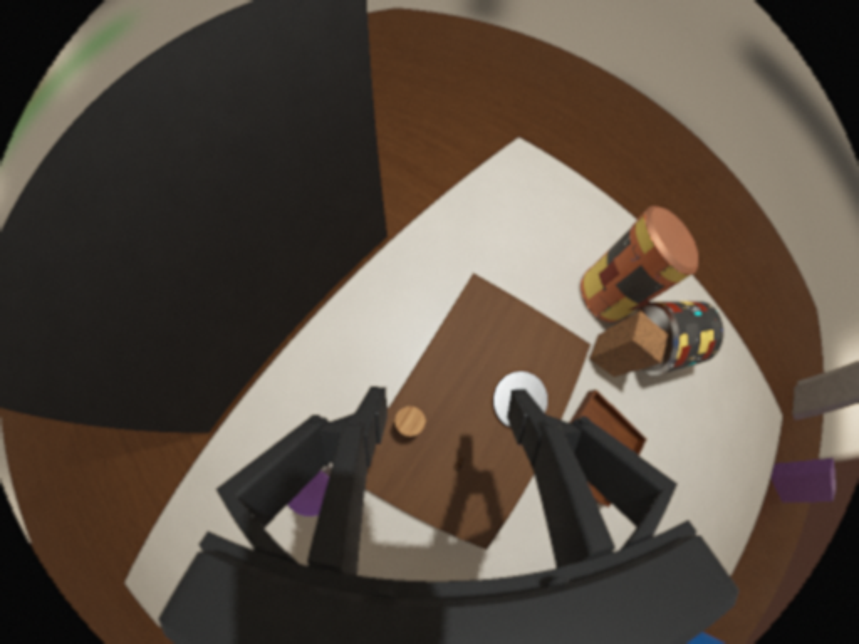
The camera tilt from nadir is 19 deg.
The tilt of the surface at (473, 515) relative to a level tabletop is 0 deg.
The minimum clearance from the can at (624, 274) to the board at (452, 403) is 4.1 centimetres.
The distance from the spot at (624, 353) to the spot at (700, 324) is 10.4 centimetres.
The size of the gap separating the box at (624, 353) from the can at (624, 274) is 1.6 centimetres.
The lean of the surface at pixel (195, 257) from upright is 0 deg.
